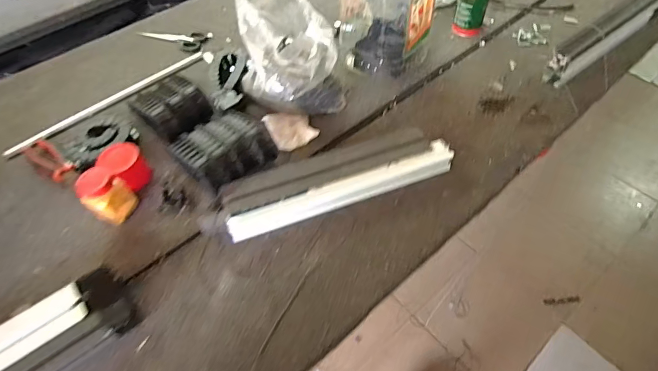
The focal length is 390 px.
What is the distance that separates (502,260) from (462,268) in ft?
0.641

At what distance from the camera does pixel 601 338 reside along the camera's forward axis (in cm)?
159.1

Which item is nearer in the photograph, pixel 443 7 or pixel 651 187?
pixel 443 7

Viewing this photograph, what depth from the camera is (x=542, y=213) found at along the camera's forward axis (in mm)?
1831

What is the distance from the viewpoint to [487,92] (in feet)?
2.682

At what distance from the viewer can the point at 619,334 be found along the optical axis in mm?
1595

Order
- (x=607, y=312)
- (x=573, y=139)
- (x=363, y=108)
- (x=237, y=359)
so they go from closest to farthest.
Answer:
(x=237, y=359)
(x=363, y=108)
(x=607, y=312)
(x=573, y=139)

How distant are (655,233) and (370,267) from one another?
6.645ft

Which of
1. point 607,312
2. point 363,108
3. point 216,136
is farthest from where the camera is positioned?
point 607,312

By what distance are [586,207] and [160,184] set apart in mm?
2036

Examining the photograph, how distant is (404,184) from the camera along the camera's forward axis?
0.675m

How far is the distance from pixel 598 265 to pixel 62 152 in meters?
2.065

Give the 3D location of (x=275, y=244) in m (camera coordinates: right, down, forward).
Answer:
(-0.083, 0.093, 0.621)

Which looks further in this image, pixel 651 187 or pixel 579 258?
pixel 651 187

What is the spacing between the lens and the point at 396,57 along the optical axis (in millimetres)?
797

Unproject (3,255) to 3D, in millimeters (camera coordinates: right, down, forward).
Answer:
(-512, 110, 642)

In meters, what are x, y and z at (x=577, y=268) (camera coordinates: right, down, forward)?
(1.143, 0.383, 1.763)

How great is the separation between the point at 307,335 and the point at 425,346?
1216 mm

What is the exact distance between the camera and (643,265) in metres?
1.765

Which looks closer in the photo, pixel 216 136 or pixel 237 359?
pixel 237 359

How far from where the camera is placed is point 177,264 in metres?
0.615

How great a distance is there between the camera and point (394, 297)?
1693mm

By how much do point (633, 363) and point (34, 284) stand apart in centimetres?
196.7
